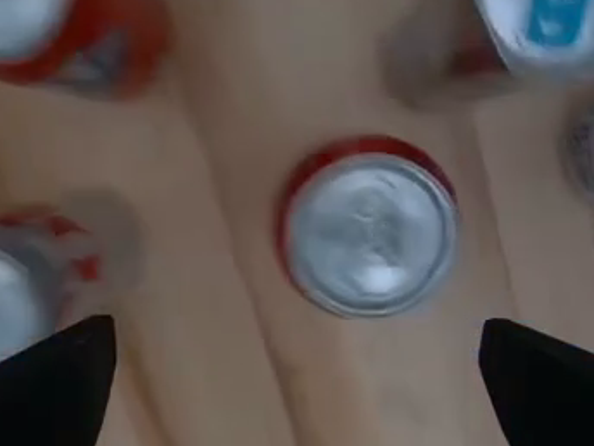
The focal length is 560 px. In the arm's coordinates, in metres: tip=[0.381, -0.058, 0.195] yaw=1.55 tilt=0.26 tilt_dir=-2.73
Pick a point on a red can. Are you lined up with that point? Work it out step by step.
Red can: at (366, 230)
Spot straight below the gripper: (310, 282)
Gap right in the image ~ 0.018 m
Gap up in the image ~ 0.016 m
Image right, in the arm's axes = (cos(yaw), sin(yaw)) = (cos(1.55), sin(1.55)) = (0.021, 1.000)
Image up, in the arm's axes = (-sin(yaw), cos(yaw)) = (-1.000, 0.021)
Move = gap right * image right + gap up * image up = 0.018 * (0.021, 1.000) + 0.016 * (-1.000, 0.021) = (-0.016, 0.018) m
New position = tip + move = (0.381, -0.058) + (-0.016, 0.018) = (0.365, -0.040) m
Length of the move = sqrt((-0.016)**2 + 0.018**2) = 0.024 m
Lined up (within 0.02 m)? 0.024 >= 0.02, so no
